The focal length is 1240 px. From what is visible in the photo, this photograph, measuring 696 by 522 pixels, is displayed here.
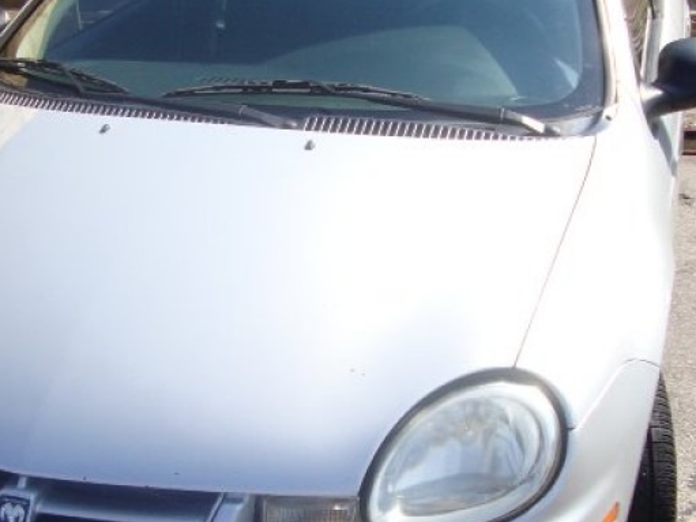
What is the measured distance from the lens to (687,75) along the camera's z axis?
3.24 meters

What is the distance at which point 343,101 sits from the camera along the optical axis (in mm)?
3004

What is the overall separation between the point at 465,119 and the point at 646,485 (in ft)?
3.04

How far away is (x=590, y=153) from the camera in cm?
284

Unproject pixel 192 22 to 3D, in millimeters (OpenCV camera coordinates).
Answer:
(-428, -654, 3409)

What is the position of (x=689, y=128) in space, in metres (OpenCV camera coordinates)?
(1.85, -0.71, 6.91)

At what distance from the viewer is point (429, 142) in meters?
2.84

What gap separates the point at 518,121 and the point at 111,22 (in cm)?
126

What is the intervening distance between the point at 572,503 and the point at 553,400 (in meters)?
0.18

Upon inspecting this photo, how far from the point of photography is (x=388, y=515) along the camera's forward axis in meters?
2.09

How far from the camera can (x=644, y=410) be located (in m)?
2.38

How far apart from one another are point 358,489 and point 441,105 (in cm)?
119

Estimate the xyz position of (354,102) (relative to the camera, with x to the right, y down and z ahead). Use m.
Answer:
(0.01, -0.38, 3.00)

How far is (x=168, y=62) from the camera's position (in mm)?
3271

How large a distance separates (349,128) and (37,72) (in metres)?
0.95

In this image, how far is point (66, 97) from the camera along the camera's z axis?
313cm

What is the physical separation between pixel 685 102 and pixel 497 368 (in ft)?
4.36

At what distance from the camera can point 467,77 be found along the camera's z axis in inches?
121
